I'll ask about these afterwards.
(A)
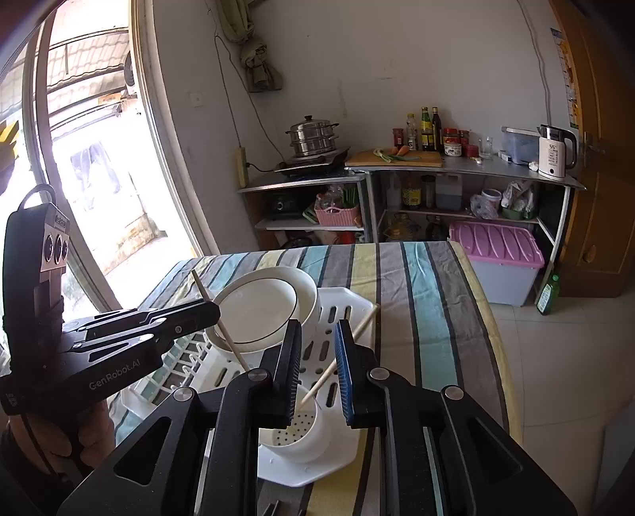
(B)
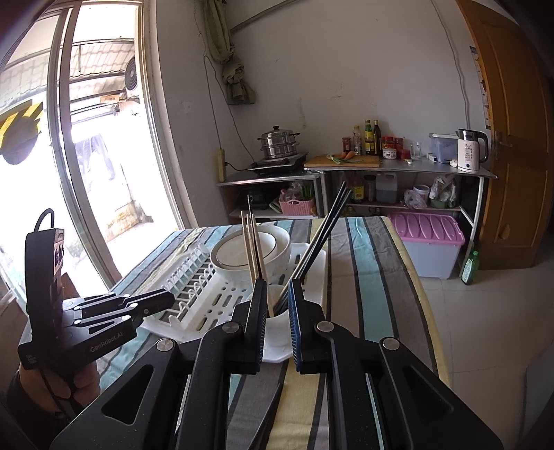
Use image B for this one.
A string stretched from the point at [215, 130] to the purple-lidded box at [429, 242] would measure 1592 millimetres.
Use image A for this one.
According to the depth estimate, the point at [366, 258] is 472 millimetres from the camera.
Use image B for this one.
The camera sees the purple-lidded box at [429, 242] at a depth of 1000 millimetres.
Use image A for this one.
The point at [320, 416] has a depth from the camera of 184 millimetres.
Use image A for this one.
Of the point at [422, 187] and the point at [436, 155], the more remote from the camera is the point at [422, 187].
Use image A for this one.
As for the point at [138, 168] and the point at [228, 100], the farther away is the point at [138, 168].
